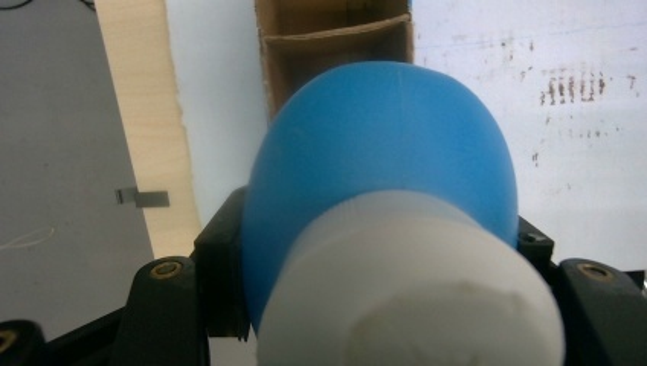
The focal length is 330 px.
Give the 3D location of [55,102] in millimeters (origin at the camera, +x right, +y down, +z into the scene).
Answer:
(-862, -259, 1055)

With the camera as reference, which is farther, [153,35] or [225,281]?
[153,35]

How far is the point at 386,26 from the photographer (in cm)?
21.4

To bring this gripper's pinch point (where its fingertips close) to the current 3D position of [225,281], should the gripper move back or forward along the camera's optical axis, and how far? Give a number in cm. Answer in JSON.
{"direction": "back", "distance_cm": 2.4}

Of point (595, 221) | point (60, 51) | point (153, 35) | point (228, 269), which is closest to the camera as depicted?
point (228, 269)

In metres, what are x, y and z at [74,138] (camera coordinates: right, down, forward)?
(-0.821, -0.149, 1.079)

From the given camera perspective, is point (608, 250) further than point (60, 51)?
No

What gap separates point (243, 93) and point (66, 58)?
0.996m

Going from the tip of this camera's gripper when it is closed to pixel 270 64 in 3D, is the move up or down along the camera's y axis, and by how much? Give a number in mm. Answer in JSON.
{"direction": "up", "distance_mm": 91}

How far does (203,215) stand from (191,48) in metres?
0.204

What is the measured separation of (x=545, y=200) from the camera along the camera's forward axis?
1.333 ft

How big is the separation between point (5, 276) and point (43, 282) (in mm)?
134

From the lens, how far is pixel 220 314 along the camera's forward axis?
9.1 centimetres

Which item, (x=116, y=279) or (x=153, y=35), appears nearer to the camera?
(x=153, y=35)

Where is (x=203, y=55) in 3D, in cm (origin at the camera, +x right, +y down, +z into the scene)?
(-13.8, -14.7, 37.9)

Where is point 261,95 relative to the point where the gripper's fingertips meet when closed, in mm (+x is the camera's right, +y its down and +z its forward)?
(-82, -111, 274)

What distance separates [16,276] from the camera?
1199 mm

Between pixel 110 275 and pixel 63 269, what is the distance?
17.2cm

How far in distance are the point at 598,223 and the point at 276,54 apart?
44.0 centimetres

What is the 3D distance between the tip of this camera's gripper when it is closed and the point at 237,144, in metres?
0.316

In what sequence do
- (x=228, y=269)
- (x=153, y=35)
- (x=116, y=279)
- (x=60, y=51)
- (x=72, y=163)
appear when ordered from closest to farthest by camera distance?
(x=228, y=269)
(x=153, y=35)
(x=60, y=51)
(x=72, y=163)
(x=116, y=279)

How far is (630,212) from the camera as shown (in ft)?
1.347

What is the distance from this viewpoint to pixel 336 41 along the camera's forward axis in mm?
244

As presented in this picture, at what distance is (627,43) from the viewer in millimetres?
364

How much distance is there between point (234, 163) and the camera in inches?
16.09

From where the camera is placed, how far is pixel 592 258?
1.394 feet

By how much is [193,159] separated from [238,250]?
0.350m
